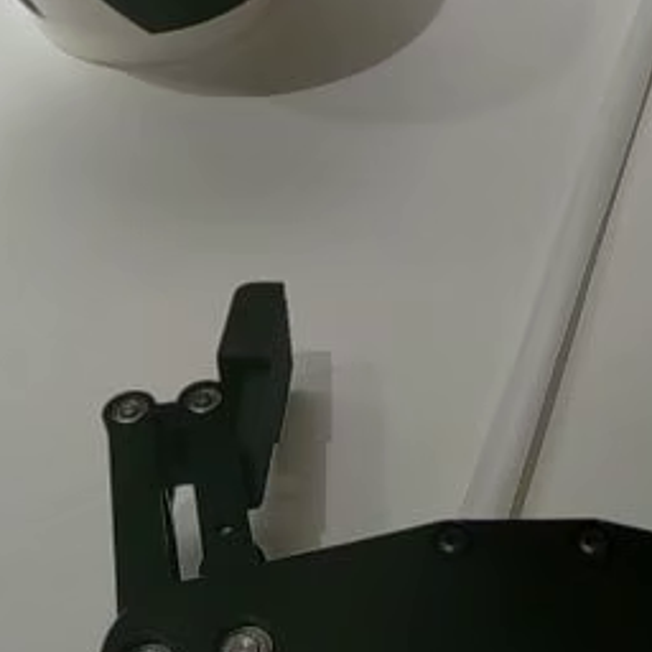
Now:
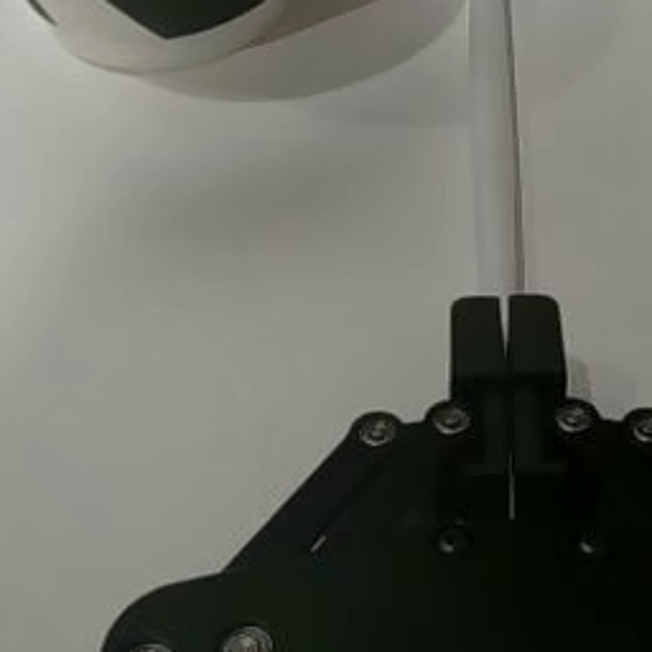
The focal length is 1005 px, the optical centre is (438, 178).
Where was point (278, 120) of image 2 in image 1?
[260, 116]
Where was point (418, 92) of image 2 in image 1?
[396, 92]
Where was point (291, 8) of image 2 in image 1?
[272, 8]
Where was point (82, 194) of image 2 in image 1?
[67, 183]
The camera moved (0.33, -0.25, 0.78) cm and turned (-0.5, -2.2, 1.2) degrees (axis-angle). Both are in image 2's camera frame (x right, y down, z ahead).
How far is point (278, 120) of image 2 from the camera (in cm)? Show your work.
Match in image 1: (260, 116)
Lens distortion: small
With the camera's turn undone = (260, 116) rotated by (0.5, 2.2, -1.2) degrees = (298, 111)
Parallax in x = 298 - 278 = 20 px
Pixels from centre = 298 - 438 = -140 px
Depth = (focal length × move right - pixels from centre × move ahead) / parallax = (1005 × 0.33 - (-140) × 0.78) / 20 = (331.65 - (-109.2)) / 20 = 440.85 / 20 = 22.0 cm
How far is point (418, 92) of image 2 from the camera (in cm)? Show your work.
Match in image 1: (396, 92)
Lens distortion: small
With the camera's turn undone = (396, 92) rotated by (0.5, 2.2, -1.2) degrees = (433, 84)
Parallax in x = 433 - 418 = 15 px
Pixels from centre = 433 - 438 = -5 px
Depth = (focal length × move right - pixels from centre × move ahead) / parallax = (1005 × 0.33 - (-5) × 0.78) / 15 = (331.65 - (-3.9)) / 15 = 335.55 / 15 = 22.4 cm
